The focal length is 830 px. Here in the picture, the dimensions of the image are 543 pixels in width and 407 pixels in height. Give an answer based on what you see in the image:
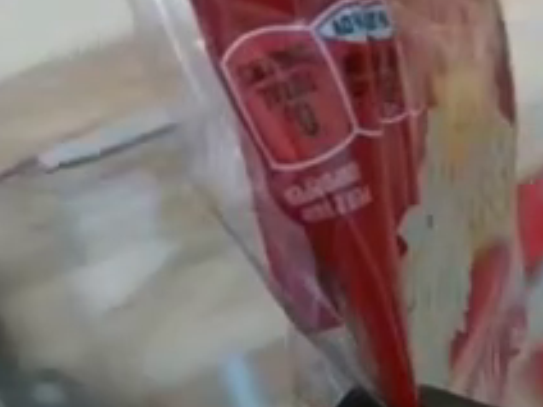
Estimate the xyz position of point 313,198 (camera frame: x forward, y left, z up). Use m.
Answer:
(0.100, -0.005, 0.000)

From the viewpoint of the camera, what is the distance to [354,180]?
100mm

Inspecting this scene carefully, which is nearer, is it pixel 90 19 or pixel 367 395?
pixel 367 395

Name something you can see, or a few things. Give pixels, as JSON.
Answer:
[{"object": "packet", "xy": [359, 149]}]

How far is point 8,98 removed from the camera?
34.0 cm

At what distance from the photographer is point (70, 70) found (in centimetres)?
34.1

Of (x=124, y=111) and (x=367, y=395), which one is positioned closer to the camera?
(x=367, y=395)

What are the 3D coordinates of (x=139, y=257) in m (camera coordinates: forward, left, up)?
(0.344, 0.054, -0.023)

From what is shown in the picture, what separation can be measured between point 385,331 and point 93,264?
0.849ft

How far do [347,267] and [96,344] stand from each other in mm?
262

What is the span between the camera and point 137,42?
34.3cm

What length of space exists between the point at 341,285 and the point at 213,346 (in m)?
0.254

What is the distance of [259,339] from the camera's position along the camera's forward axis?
34.7 centimetres

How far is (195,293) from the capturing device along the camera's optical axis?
345 mm

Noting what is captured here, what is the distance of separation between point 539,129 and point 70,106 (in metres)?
0.194

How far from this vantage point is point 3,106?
34.0 cm

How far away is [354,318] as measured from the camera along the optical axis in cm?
9.9
